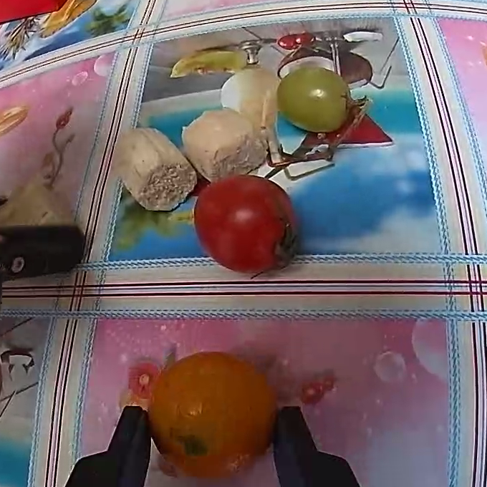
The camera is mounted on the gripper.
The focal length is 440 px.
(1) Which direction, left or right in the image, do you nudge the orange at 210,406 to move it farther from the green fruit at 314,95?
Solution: left
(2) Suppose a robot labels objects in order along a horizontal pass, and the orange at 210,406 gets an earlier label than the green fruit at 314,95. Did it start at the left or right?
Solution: left
